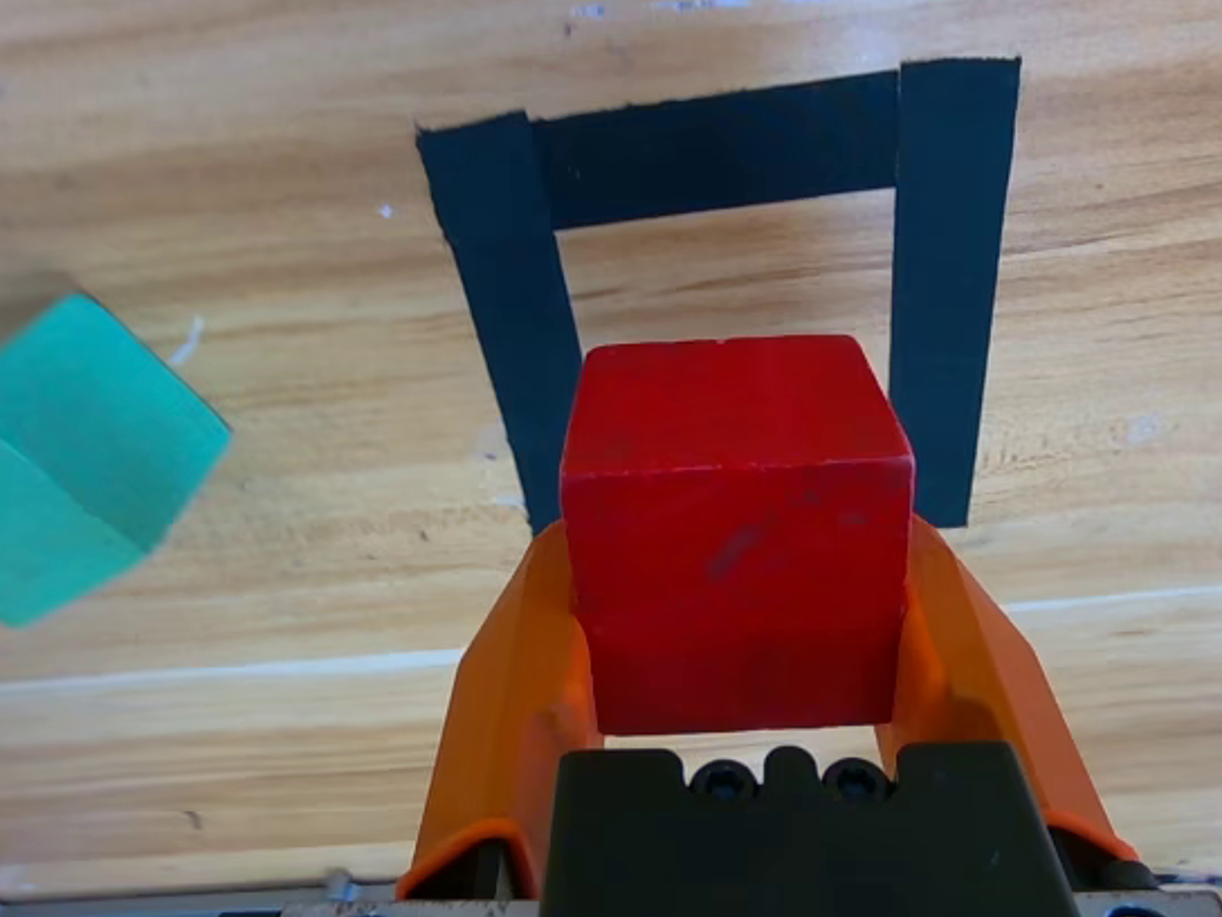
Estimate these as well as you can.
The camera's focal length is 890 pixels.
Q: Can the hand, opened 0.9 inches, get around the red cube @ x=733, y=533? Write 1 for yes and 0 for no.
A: 0
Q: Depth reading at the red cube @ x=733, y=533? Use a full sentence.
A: The image puts the red cube @ x=733, y=533 at a depth of 4.1 inches.
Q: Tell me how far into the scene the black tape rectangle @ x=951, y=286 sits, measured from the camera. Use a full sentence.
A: The depth of the black tape rectangle @ x=951, y=286 is 6.7 inches.
